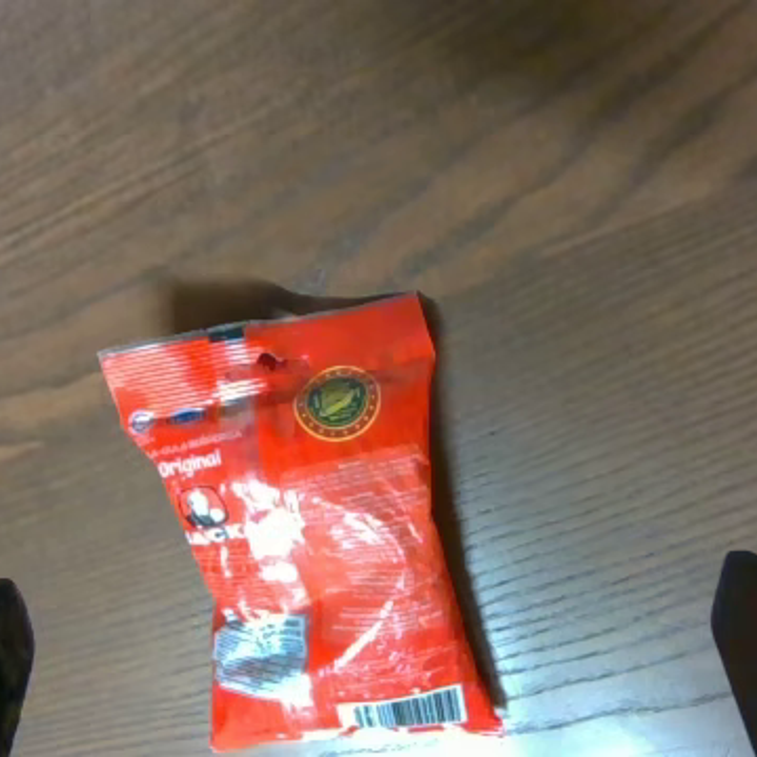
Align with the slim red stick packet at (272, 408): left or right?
Left.
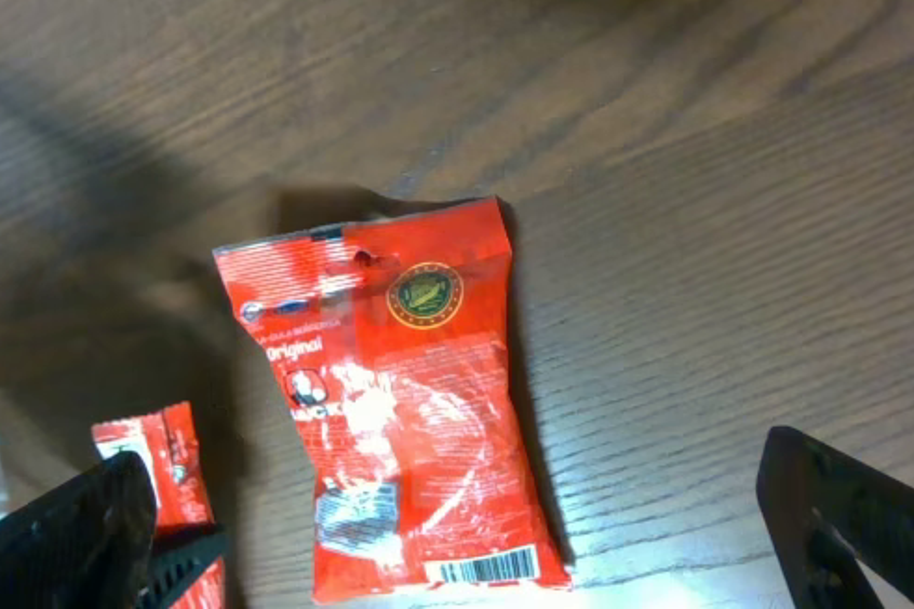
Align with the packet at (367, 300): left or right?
Left.
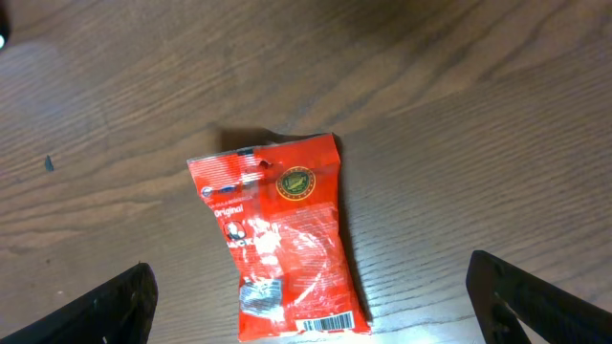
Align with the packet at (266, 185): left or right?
Left.
